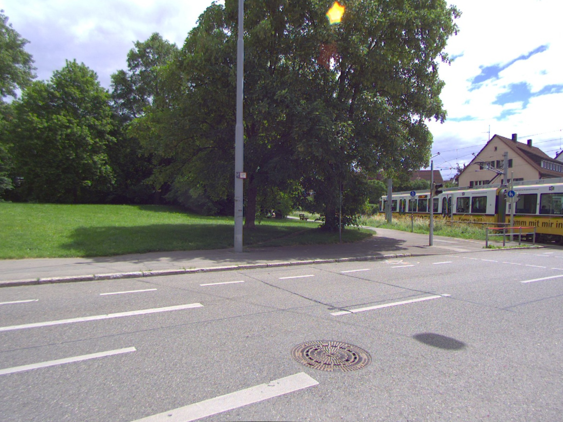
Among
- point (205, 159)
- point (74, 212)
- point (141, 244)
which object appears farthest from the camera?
point (74, 212)

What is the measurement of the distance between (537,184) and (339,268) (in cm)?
1818

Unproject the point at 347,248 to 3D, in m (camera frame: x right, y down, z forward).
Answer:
(2.53, 1.39, 13.62)

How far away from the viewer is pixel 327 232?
59.2 feet

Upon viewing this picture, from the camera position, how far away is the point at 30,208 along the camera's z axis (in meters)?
23.8

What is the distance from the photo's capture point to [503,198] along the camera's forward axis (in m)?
23.9

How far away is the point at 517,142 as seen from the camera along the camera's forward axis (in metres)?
56.5

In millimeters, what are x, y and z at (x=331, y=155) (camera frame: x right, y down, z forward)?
(2019, -2159, 14114)

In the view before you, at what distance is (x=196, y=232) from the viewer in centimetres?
1553

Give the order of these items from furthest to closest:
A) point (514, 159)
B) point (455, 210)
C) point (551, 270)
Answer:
point (514, 159) > point (455, 210) > point (551, 270)

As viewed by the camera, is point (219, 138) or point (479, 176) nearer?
point (219, 138)

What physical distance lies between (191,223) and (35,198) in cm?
2255

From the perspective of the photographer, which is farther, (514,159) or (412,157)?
(514,159)

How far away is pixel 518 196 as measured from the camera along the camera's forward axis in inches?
984

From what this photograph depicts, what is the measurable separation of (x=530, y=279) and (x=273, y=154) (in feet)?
31.3

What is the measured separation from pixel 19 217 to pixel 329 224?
1679 cm

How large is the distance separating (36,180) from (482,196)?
39.0 metres

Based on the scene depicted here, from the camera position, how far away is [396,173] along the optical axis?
808 inches

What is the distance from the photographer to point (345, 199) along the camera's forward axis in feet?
64.7

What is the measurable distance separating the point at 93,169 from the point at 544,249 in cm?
3536

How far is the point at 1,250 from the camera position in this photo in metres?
9.59

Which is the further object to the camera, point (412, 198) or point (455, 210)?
point (412, 198)

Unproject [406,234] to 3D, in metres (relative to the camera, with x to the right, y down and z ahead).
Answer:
(7.43, 1.36, 21.07)
